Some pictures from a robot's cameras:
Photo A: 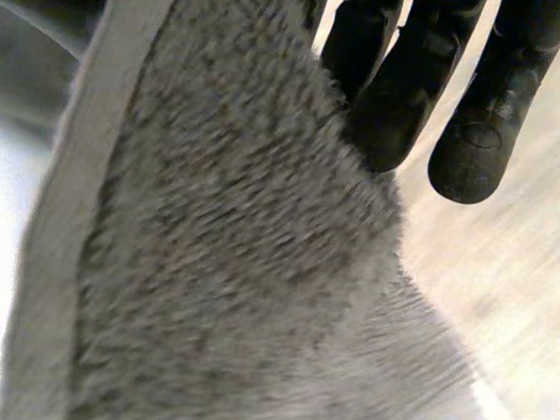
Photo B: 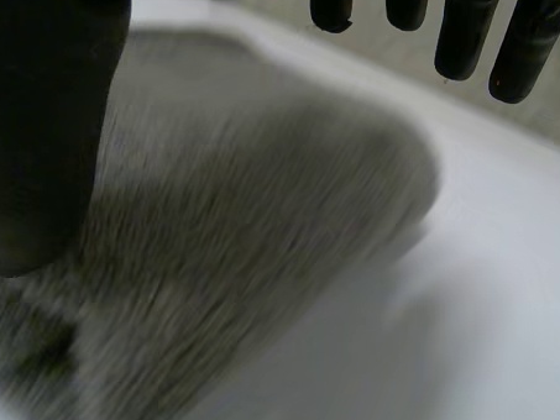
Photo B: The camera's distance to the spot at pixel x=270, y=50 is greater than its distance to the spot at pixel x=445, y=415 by 47.6 cm.
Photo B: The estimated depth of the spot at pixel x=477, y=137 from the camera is 52.0 cm.
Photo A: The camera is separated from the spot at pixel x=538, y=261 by 56.0 cm.
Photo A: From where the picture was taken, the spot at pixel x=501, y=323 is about 58.5 cm away.
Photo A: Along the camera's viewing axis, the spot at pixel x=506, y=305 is 58.1 cm out.
